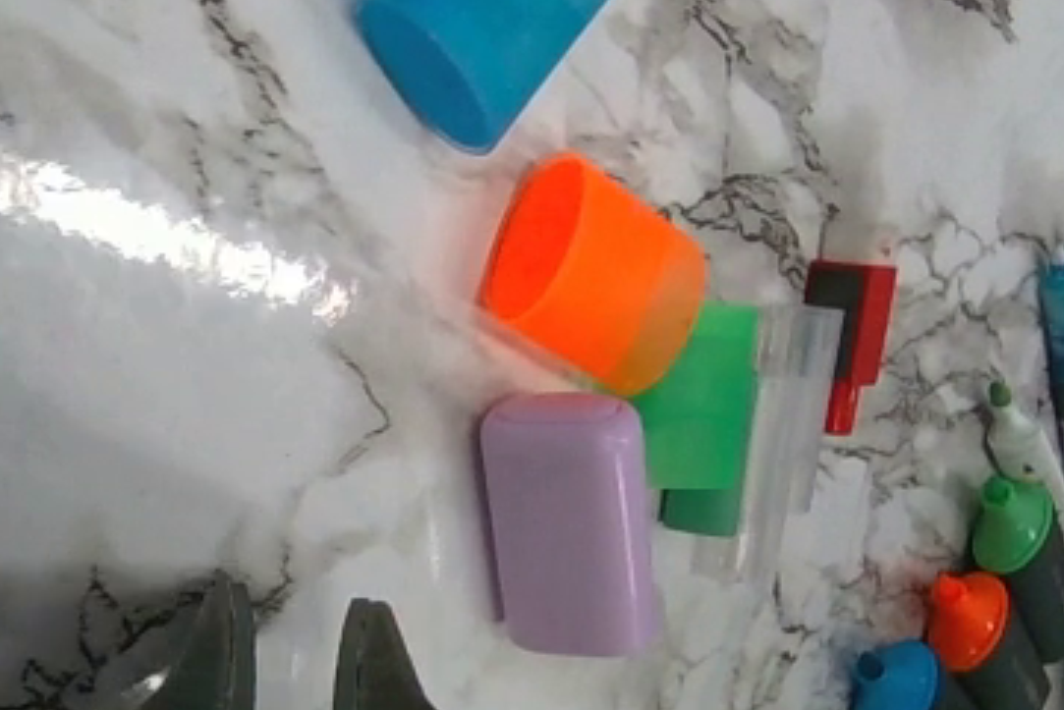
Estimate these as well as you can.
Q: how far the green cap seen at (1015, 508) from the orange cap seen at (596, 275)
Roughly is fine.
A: Approx. 7 inches.
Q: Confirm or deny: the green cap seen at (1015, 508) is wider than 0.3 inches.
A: Yes.
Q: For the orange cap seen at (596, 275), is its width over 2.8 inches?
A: No.
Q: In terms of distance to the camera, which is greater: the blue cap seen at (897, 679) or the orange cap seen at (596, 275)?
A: The blue cap.
